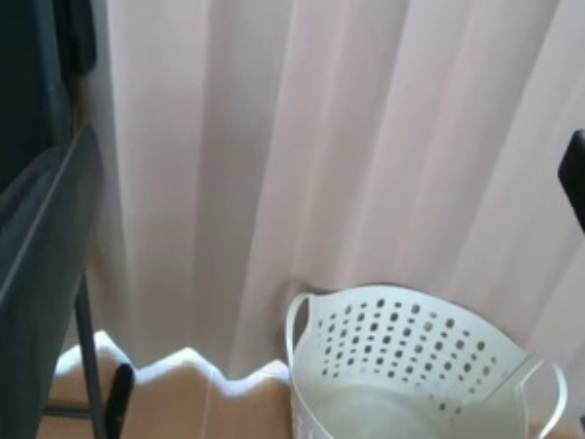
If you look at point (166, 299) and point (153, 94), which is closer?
point (153, 94)

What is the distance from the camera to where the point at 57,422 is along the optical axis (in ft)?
4.112

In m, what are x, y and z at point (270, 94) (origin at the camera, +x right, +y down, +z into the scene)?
(-0.034, -0.183, 0.907)

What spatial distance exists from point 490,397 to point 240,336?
0.509 metres

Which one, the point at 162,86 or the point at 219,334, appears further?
the point at 219,334

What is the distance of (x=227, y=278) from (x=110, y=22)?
1.862 ft

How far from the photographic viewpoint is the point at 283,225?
1.109 meters

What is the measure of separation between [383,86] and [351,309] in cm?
57.7

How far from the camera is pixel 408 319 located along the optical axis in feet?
4.348

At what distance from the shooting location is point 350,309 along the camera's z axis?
1321 millimetres

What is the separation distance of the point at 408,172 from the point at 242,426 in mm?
656

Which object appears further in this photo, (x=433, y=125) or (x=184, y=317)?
(x=184, y=317)

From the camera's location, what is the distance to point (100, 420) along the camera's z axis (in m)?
1.238

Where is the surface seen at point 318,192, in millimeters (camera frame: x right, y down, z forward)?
(42, -47, 1053)

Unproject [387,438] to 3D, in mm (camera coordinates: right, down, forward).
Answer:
(198, 458, 1352)

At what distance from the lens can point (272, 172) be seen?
1025 millimetres

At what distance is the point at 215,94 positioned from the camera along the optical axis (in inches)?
35.75

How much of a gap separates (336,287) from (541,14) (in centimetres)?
65.0

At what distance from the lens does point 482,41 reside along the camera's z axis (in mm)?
814

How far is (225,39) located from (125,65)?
0.480 ft

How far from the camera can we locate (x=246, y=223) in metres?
1.108
